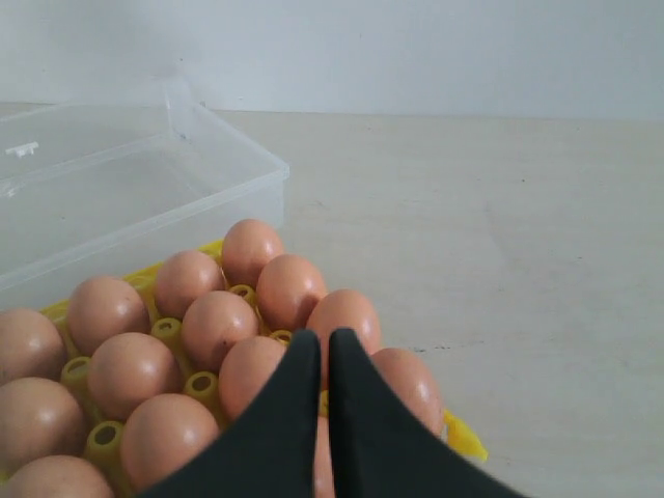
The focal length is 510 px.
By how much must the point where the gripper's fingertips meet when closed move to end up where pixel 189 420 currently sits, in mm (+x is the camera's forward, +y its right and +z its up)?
(110, -63, -54)

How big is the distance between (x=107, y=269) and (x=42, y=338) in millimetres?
87

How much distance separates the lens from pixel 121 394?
9.96 inches

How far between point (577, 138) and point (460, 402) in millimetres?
426

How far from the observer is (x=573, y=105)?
25.27 inches

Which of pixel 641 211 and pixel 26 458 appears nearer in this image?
pixel 26 458

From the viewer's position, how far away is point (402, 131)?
0.63 meters

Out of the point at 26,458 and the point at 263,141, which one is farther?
the point at 263,141

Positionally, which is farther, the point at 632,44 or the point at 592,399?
the point at 632,44

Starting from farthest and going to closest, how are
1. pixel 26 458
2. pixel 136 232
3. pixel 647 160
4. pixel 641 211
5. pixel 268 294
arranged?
pixel 647 160
pixel 641 211
pixel 136 232
pixel 268 294
pixel 26 458

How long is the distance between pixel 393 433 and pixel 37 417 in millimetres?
221

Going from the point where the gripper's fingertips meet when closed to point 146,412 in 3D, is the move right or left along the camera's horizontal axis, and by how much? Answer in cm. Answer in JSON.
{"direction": "left", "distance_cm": 8.0}

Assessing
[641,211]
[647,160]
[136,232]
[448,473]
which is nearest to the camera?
[448,473]

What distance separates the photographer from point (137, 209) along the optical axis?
47.7 centimetres

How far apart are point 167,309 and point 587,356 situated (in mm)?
274

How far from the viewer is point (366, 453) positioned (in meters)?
0.07

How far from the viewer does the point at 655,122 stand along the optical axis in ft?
2.14

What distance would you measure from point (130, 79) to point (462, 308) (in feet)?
1.69

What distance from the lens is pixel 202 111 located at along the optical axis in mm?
516

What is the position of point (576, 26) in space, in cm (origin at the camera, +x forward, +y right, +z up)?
(58.5, 27.8, 22.9)

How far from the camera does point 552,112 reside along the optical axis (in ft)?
2.13

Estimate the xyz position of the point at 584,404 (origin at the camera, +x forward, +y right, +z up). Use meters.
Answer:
(0.315, 0.155, -0.107)

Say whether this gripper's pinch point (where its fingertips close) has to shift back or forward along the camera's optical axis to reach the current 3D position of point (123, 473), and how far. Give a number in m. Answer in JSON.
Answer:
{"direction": "forward", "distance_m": 0.102}

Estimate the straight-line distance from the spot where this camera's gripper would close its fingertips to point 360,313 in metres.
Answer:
0.16

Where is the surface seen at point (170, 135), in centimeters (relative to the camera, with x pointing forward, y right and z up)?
(60.9, -19.0, 11.0)

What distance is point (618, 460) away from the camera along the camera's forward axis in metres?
0.28

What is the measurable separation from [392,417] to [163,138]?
57.9 cm
